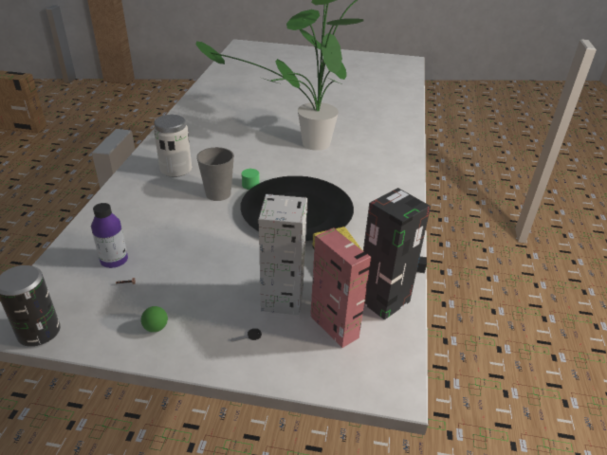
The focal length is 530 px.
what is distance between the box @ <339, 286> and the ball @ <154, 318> approximately 0.30 metres
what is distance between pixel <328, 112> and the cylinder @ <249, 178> approximately 0.30 metres
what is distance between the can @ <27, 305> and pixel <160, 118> approximately 0.56 metres
